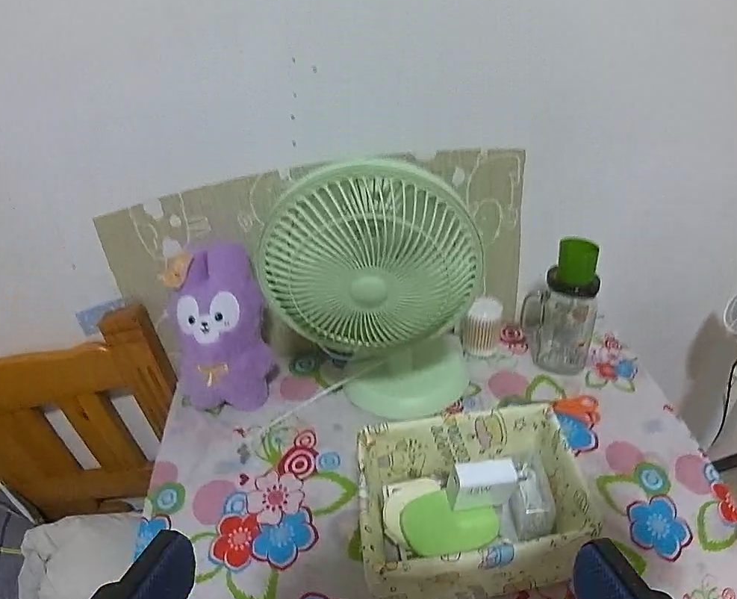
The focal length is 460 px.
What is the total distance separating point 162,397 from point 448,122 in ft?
1.888

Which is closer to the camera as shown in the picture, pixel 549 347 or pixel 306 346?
pixel 549 347

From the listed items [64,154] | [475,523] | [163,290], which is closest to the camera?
[475,523]

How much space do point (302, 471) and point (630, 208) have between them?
2.041 ft

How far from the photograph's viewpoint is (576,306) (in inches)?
21.31

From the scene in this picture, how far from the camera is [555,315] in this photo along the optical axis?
56.3 centimetres

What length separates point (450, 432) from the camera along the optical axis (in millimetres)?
428

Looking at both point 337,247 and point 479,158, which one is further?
point 479,158

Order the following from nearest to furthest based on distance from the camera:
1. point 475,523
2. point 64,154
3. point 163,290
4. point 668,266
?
point 475,523 → point 64,154 → point 163,290 → point 668,266

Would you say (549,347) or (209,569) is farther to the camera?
(549,347)

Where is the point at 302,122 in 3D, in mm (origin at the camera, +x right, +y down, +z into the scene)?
(-82, -225, 542)

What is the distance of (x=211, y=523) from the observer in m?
0.449

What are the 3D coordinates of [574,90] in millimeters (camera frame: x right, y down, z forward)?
(273, -303, 544)

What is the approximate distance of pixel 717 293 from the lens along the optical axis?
28.92 inches

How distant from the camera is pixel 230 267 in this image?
581 mm

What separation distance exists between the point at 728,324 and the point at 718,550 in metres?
0.467

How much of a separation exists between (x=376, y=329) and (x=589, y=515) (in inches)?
10.31

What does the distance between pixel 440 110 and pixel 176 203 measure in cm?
35.7

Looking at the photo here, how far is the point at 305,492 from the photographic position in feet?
1.560

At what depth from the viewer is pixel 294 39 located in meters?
0.487

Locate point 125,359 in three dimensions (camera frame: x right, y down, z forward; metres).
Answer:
(-0.366, 0.074, 0.619)

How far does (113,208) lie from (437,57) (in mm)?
459

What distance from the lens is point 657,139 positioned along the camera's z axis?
0.582 metres
